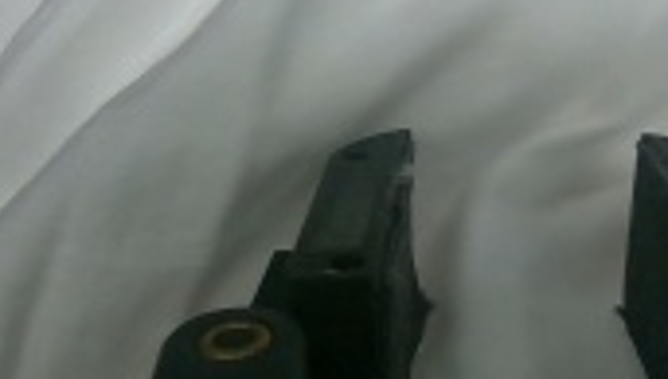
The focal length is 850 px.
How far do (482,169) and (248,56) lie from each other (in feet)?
0.132

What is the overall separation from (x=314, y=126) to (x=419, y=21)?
2.4 centimetres

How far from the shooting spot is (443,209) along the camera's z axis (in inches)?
4.54

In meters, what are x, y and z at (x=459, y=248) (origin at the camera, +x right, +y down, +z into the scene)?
(0.017, 0.008, 0.111)

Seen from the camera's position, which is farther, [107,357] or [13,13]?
[13,13]

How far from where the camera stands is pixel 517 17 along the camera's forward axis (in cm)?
12.8

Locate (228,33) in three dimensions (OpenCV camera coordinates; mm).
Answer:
(-16, -24, 134)

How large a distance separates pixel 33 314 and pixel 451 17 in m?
0.072

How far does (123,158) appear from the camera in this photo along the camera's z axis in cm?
12.5

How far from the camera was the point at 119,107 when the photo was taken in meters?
0.133

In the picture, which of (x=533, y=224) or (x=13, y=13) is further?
(x=13, y=13)

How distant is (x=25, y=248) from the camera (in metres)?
0.120

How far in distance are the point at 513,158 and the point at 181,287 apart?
0.048 metres

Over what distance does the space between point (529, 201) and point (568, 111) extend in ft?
0.053

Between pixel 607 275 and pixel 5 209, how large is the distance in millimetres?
84

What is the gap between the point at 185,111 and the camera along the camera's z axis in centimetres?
12.8

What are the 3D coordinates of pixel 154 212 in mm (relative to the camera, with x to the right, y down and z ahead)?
(-24, 3, 122)

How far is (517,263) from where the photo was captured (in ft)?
0.355

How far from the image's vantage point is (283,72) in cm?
13.0

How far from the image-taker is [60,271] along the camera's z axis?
4.66 inches
